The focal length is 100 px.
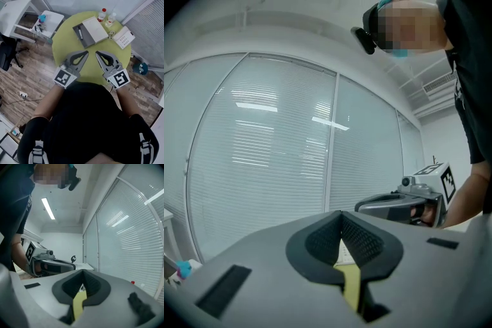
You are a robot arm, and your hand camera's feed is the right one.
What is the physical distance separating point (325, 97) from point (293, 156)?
25.91 inches

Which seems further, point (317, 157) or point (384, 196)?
point (317, 157)

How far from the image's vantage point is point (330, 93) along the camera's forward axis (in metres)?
0.882

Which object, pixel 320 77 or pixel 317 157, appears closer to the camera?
pixel 317 157

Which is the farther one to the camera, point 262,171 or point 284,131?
point 284,131

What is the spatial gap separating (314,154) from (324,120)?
325mm

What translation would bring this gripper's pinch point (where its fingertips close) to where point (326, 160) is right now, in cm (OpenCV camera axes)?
(-3.6, -8.6, 66.9)

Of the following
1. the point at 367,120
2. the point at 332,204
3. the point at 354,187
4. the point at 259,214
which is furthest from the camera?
the point at 367,120

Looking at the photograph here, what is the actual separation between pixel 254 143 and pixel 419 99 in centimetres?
342.7

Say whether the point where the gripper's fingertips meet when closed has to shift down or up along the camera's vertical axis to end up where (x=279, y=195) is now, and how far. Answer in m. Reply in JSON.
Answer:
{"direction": "down", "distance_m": 0.164}

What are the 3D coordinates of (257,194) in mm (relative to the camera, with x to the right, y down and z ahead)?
(-481, 202, 575)

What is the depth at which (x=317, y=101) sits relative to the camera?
816 mm

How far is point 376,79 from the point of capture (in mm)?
1272

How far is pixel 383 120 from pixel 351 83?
2.239 ft

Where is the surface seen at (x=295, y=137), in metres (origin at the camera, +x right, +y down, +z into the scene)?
(-0.248, -0.201, 0.715)

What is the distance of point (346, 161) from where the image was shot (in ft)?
2.769

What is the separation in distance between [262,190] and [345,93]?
4.030 ft

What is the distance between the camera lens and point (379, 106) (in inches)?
45.46

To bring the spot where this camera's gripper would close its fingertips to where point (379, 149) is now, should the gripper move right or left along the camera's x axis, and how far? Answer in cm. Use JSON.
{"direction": "right", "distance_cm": 57.5}

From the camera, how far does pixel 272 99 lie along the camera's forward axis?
67.1cm

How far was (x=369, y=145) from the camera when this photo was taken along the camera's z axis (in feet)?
3.184

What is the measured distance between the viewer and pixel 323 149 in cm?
77.9

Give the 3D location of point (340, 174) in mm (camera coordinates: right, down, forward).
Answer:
(110, 95, 806)

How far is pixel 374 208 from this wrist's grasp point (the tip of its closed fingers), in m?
0.039

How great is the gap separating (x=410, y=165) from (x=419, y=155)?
61.3 cm

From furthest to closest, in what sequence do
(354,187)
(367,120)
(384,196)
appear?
1. (367,120)
2. (354,187)
3. (384,196)

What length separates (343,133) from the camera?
87.1cm
